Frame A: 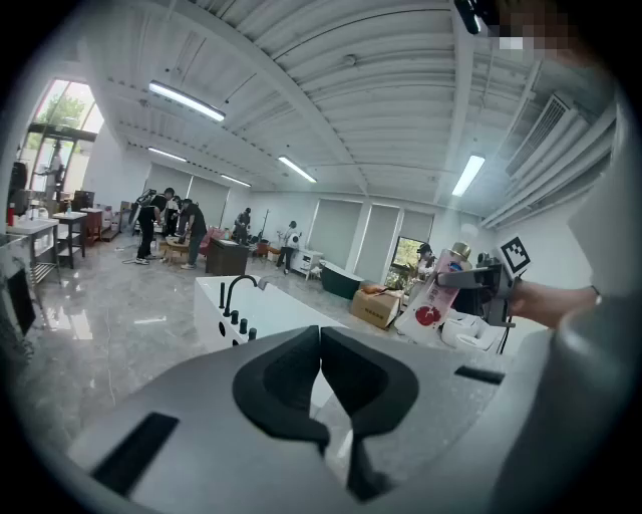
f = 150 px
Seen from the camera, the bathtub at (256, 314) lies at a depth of 1.65 metres.
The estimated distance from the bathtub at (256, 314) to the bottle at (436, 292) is 1.85 metres.
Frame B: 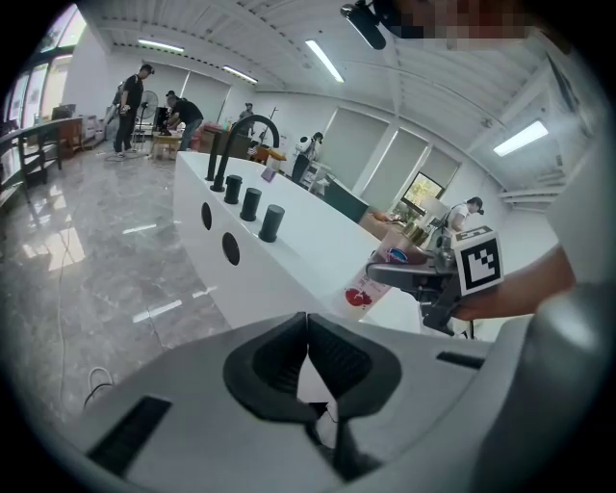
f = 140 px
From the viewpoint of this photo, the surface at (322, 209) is 1.01 metres away.
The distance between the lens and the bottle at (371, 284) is 0.23 metres.
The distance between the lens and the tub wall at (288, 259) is 0.34 metres.
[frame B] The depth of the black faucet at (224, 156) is 0.40 metres.
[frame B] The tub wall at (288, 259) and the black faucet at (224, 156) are 0.40 metres apart.
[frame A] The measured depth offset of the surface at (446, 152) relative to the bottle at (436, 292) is 1.35 metres.
